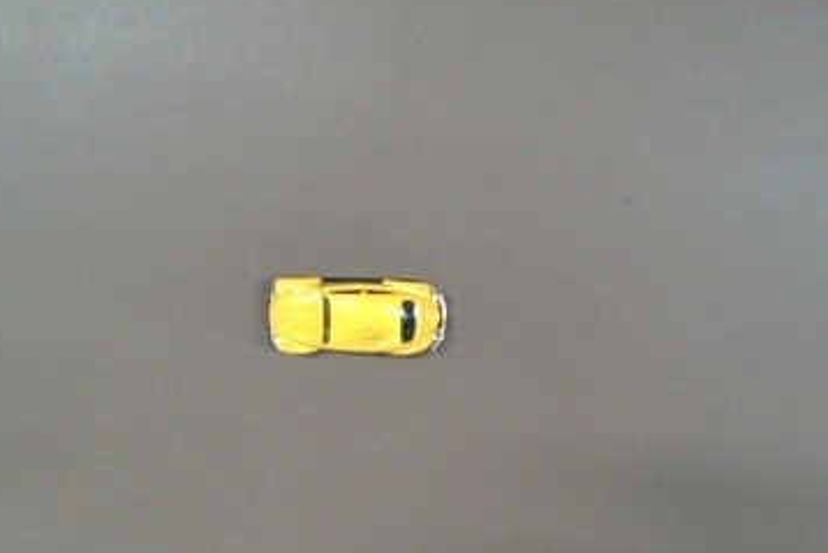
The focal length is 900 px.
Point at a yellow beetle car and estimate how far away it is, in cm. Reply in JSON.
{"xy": [338, 315], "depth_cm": 53.7}
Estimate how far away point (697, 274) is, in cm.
55.7
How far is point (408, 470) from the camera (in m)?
0.586
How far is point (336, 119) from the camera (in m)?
0.554
